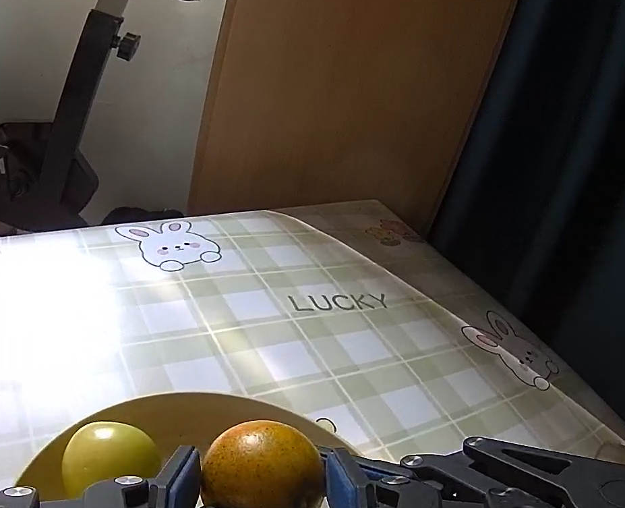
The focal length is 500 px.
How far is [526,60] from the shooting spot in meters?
0.51

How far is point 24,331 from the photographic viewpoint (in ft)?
0.92

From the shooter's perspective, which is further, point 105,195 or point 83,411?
point 105,195

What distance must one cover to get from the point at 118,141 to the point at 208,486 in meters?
1.23

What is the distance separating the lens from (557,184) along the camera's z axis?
50.4cm

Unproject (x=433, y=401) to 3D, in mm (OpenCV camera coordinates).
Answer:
(84, 98, 327)

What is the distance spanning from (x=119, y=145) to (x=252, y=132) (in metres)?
0.78

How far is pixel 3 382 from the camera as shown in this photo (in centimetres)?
24.1

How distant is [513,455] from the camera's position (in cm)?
15.6

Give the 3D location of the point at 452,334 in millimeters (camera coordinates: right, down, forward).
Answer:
(117, 63, 404)

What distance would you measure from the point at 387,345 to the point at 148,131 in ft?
3.45

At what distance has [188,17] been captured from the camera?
109.7cm

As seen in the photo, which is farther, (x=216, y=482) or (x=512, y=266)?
(x=512, y=266)

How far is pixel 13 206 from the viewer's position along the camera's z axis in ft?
2.91

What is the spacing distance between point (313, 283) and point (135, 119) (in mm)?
971

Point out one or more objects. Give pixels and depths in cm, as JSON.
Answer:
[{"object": "beige plate", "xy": [271, 407], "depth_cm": 25.0}, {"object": "green fruit", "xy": [112, 457], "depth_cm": 17.8}, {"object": "wooden panel", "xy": [372, 52], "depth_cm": 53.0}, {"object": "speckled orange", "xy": [261, 477], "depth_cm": 12.8}, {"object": "green checked cloth", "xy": [338, 343], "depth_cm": 35.4}]

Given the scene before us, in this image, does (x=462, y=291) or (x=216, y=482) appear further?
(x=462, y=291)

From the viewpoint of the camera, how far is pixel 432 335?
0.40m
